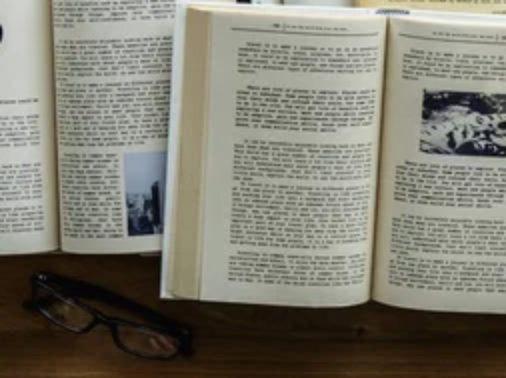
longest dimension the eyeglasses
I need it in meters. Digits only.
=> 0.13
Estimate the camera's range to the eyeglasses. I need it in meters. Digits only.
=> 1.28
